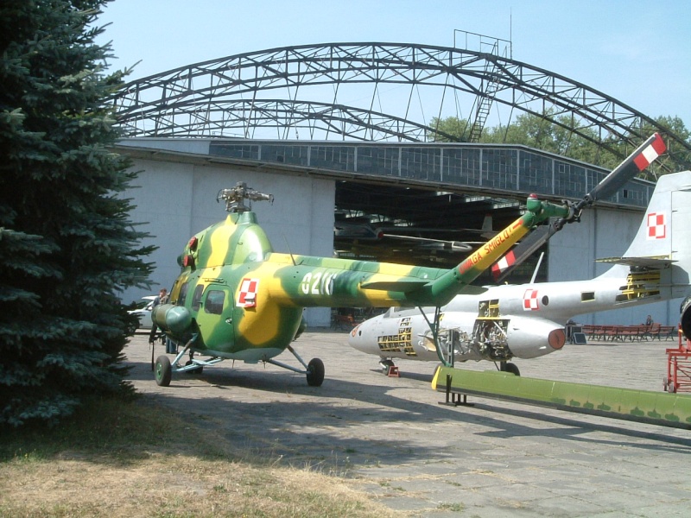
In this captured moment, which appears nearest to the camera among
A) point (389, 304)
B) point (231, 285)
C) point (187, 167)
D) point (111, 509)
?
point (111, 509)

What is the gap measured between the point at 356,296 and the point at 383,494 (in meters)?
4.80

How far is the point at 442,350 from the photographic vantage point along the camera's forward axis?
16688 mm

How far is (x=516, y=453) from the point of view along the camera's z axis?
29.8 ft

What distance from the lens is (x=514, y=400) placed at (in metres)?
10.9

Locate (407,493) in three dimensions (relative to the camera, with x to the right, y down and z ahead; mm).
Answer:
(592, 2249, 6820)

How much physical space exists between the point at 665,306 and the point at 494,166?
1883cm

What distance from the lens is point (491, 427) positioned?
11.0m

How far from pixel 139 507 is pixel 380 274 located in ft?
20.3

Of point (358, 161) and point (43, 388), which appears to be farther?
point (358, 161)

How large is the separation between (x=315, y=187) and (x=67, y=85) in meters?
31.0

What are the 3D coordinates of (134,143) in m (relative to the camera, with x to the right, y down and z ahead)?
(-11.07, -6.04, 37.28)

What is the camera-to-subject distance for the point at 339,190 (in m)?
42.9

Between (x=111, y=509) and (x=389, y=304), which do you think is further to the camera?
(x=389, y=304)

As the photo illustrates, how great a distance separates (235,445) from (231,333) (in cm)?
472

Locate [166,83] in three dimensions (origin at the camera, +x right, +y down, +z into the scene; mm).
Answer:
(-10340, -10140, 41031)

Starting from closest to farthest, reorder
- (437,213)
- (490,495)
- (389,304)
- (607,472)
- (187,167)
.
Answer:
1. (490,495)
2. (607,472)
3. (389,304)
4. (187,167)
5. (437,213)

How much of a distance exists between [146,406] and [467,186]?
31.2m

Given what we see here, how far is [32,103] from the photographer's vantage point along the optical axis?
312 inches

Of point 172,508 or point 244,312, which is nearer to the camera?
point 172,508

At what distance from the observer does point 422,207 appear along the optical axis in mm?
47688

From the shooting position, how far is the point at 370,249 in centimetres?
4625

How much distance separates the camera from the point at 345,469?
25.2ft
